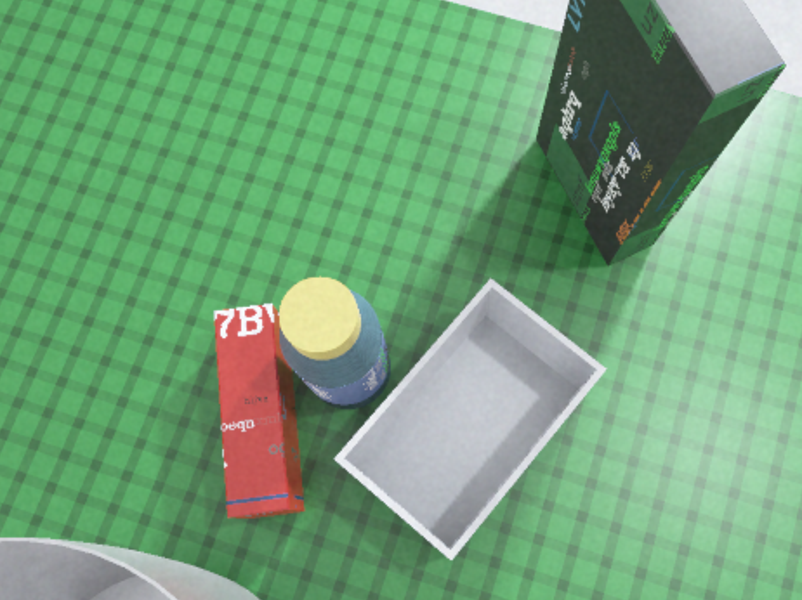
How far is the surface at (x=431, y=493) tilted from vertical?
90 deg
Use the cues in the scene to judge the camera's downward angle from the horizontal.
72 deg
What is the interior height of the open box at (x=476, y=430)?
0.045 m
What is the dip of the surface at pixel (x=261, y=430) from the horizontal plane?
0 deg
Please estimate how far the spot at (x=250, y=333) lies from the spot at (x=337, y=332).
0.077 m
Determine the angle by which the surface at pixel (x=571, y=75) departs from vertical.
0 deg
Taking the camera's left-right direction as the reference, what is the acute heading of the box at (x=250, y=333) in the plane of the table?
83 deg
